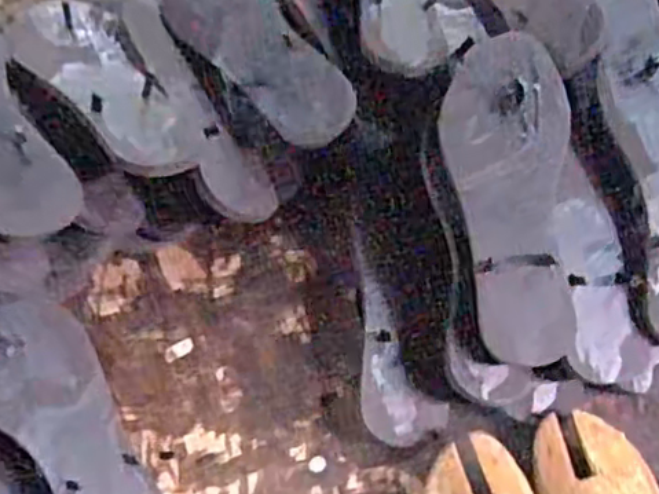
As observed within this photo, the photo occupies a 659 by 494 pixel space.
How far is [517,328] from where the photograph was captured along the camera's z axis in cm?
57.5

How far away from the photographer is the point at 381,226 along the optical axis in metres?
0.64

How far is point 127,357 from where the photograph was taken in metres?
0.70

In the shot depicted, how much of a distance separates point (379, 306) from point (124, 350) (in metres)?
0.22

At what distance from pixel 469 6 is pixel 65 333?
40.5cm

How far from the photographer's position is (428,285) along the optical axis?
0.61 m

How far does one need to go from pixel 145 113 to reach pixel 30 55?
0.11m

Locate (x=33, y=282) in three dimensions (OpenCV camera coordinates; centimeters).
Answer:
(-20.7, 2.8, 64.8)

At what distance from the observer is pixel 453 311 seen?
590mm

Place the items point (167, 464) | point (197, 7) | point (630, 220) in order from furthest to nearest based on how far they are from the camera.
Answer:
point (197, 7), point (167, 464), point (630, 220)

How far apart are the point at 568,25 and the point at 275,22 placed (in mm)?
228

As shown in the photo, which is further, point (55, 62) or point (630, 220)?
point (55, 62)

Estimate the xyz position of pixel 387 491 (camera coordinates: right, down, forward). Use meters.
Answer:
(0.042, 0.177, 0.598)

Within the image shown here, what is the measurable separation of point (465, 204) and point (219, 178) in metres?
0.19

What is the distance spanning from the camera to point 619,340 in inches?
22.36

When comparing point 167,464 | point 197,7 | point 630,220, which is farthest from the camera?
point 197,7

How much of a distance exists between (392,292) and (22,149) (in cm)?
28.9

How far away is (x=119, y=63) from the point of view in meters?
0.70

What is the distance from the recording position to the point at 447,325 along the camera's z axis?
59.0 cm

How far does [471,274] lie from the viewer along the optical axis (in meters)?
0.59

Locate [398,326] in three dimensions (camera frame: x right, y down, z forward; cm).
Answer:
(5.1, 5.8, 61.1)

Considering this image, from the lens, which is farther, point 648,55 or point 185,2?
point 185,2
